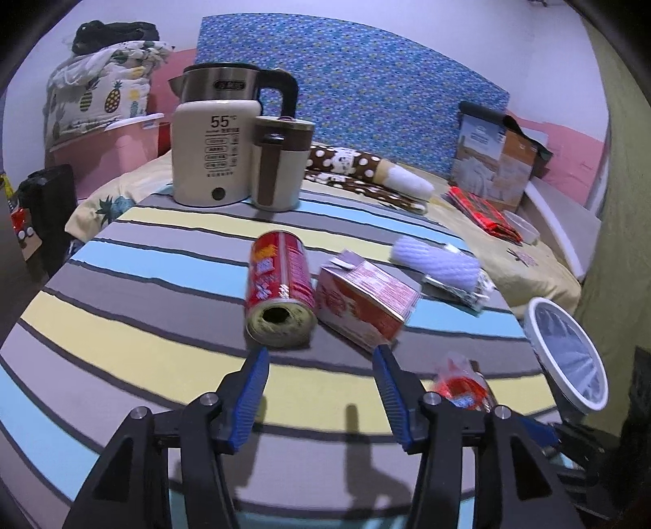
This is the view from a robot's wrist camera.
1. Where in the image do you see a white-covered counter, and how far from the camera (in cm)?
I can't find the white-covered counter in this picture.
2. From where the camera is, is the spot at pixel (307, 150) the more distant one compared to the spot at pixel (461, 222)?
no
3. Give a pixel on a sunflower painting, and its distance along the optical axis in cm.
I'd need a view that shows the sunflower painting, and this one doesn't.
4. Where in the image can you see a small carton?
(366, 303)
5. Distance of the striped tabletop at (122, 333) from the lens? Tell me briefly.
Depth: 14.7 cm.
